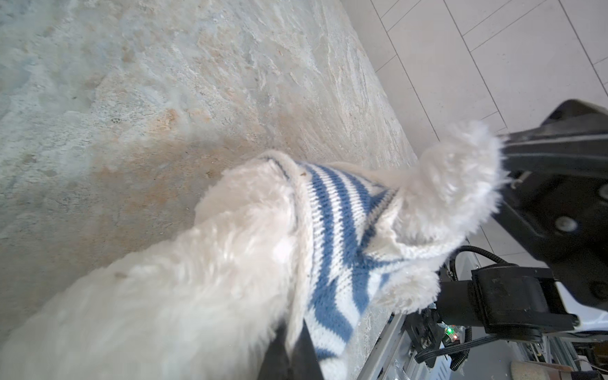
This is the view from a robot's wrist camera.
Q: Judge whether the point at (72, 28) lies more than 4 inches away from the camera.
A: Yes
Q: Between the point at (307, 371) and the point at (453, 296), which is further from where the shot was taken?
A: The point at (453, 296)
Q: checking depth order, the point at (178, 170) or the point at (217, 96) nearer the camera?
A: The point at (178, 170)
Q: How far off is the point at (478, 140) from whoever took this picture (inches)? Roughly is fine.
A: 4 inches
